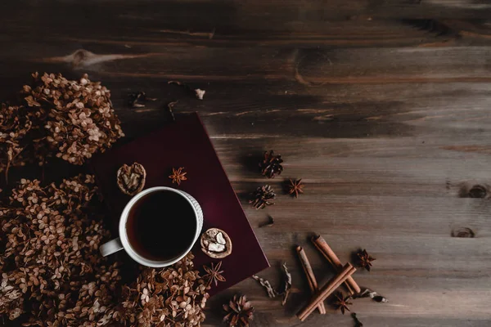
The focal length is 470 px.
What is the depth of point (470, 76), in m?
0.577
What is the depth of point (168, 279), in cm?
48.9
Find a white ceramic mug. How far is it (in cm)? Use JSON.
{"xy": [123, 235], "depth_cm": 48.4}
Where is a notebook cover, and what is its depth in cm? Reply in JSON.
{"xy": [197, 185], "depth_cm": 54.5}
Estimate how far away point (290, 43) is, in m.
0.580
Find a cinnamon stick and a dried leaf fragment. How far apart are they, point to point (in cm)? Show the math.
Cinnamon stick: pixel (310, 276), depth: about 57.0 cm
Dried leaf fragment: pixel (371, 295), depth: about 57.1 cm
Gap in the image plane: about 7.7 cm
Depth gap = 57.1 - 57.0 = 0.1 cm
Total distance = sqrt(gap in the image plane^2 + depth gap^2) = sqrt(7.7^2 + 0.1^2) = 7.7 cm
